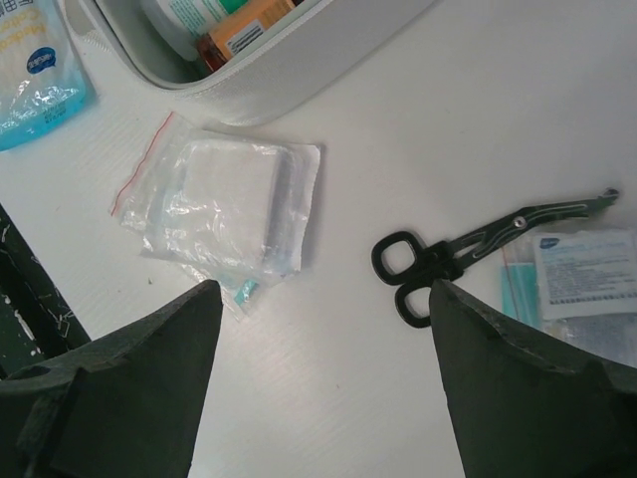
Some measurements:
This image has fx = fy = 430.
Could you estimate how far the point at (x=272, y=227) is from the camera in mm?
280 mm.

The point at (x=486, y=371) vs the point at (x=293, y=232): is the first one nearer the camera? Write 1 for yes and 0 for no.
1

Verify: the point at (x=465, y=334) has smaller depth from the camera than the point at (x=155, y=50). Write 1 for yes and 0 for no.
1

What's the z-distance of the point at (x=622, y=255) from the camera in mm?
225 mm.

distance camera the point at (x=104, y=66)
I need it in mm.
317 mm.

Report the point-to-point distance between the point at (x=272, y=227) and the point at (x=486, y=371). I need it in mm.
199 mm.

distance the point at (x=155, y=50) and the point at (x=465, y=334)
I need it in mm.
226 mm.

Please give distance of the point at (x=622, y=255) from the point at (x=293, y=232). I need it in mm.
191 mm.

